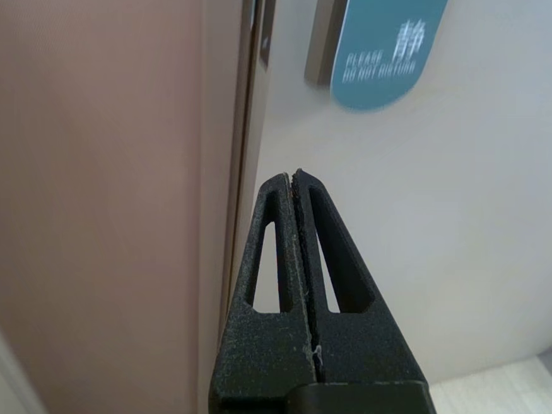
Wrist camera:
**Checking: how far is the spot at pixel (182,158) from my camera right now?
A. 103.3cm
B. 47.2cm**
B

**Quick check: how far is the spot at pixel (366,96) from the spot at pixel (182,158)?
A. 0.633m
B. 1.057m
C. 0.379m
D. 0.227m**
D

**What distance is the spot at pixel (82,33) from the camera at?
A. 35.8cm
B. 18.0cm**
A

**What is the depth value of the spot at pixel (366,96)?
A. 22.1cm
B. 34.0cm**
B

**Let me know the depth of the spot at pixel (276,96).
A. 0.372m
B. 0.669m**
A

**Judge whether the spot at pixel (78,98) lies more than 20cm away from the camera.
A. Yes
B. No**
A

